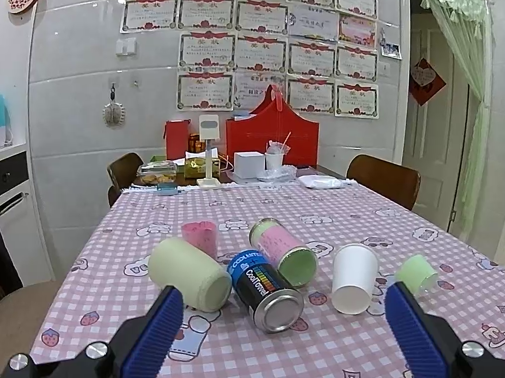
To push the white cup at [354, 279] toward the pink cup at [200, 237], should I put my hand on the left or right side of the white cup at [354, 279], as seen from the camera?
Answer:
right
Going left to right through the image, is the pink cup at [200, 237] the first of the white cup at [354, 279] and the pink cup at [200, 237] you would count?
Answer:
yes
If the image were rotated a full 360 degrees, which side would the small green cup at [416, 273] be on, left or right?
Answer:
right
